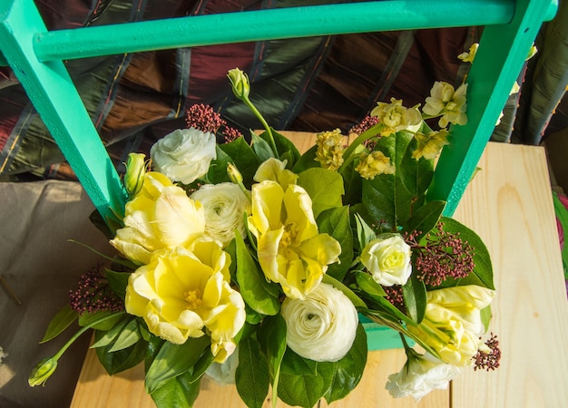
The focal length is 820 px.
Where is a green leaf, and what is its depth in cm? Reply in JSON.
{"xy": [389, 185], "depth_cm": 71.2}
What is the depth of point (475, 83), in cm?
61.5
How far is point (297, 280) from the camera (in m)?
0.643
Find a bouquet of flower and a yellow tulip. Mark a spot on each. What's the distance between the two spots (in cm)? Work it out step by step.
Bouquet of flower: at (288, 261), depth ≈ 65.6 cm
Yellow tulip: at (289, 238), depth ≈ 66.1 cm
Offset in the image plane ≈ 1.8 cm
Depth offset = 66.1 - 65.6 = 0.5 cm
Total distance = √(offset in the image plane² + depth offset²) = √(1.8² + 0.5²) = 1.9 cm
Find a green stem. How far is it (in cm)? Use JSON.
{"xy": [82, 332], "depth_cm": 65.8}
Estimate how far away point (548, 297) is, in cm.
90.4
